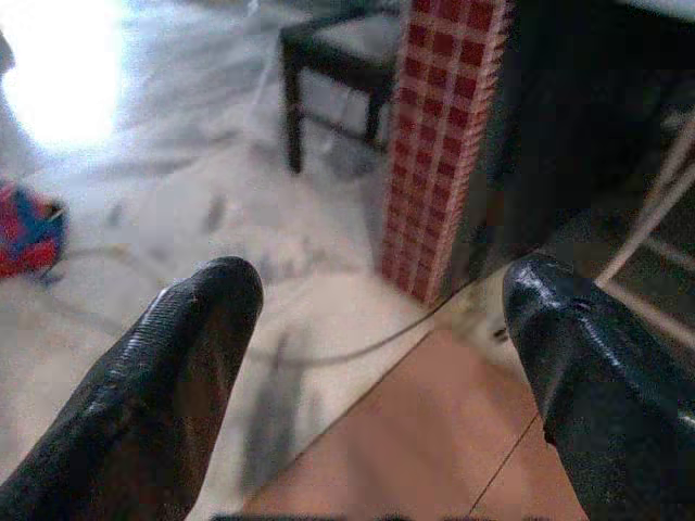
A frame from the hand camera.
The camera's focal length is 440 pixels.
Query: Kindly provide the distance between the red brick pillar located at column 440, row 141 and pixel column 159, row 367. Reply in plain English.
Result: Straight-line distance, the red brick pillar located at column 440, row 141 to pixel column 159, row 367: 0.699 m.
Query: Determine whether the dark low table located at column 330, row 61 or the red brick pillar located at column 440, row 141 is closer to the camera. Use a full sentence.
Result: Looking at the dark low table located at column 330, row 61 and the red brick pillar located at column 440, row 141, what sits nearer the lens is the red brick pillar.
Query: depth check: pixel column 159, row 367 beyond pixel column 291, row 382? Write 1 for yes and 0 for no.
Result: 0
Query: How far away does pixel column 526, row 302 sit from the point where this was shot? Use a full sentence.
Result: The camera is separated from pixel column 526, row 302 by 0.089 m.
